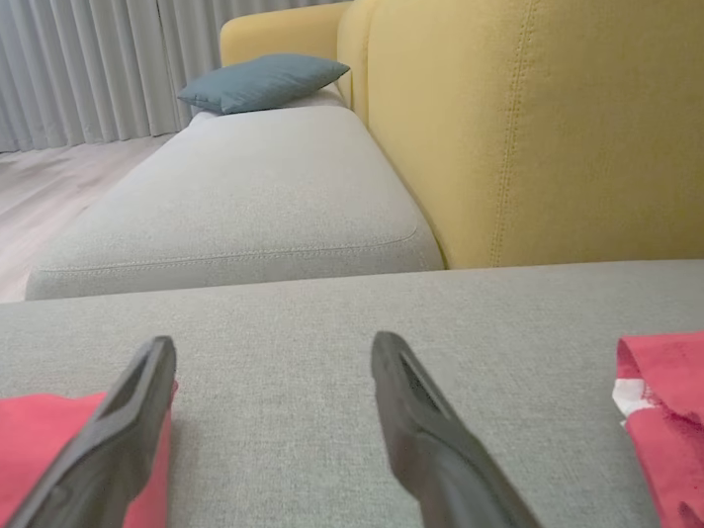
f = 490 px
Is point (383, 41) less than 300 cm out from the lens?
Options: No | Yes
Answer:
Yes
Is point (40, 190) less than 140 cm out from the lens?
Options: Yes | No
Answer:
No
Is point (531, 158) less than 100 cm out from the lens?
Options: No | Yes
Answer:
Yes
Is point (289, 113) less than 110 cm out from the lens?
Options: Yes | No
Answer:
No
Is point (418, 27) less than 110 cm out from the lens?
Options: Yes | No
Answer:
Yes
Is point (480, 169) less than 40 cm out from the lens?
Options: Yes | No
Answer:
No
